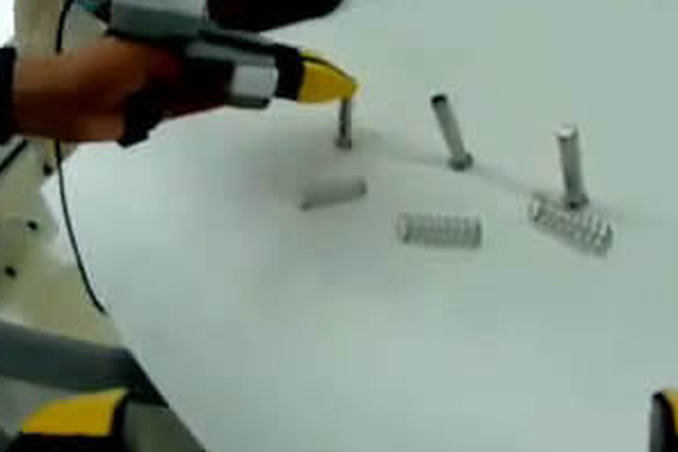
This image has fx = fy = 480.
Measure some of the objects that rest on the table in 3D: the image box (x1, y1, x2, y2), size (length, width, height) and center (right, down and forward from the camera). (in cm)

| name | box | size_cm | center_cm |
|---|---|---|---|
| metal rod | [557, 126, 589, 210] | [1.2, 0.7, 5.5] | [12.9, -2.7, 24.2] |

